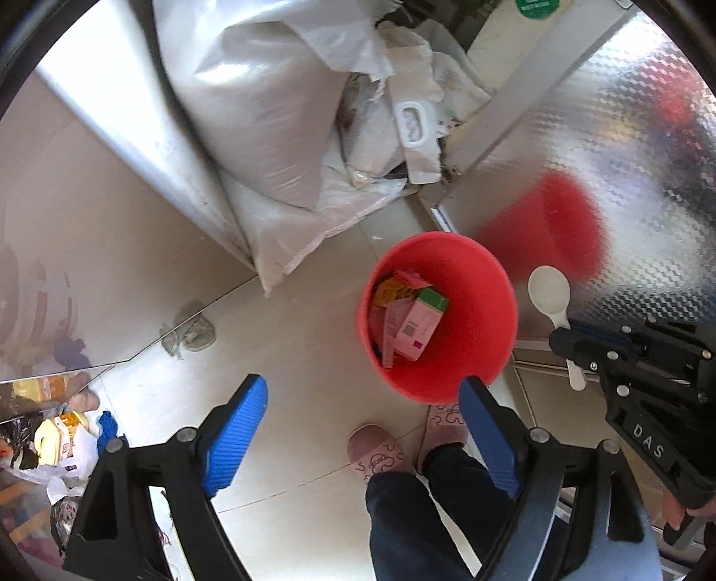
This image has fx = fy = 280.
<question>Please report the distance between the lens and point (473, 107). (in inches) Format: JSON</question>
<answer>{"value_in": 11}</answer>
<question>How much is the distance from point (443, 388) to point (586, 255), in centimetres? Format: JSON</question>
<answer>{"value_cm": 27}</answer>
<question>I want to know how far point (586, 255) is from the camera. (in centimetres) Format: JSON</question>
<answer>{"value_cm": 26}</answer>
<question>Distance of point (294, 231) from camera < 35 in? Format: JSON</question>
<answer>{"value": true}</answer>
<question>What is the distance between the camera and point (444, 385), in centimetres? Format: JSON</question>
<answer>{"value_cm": 38}</answer>
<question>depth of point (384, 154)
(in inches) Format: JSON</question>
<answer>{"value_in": 15}</answer>
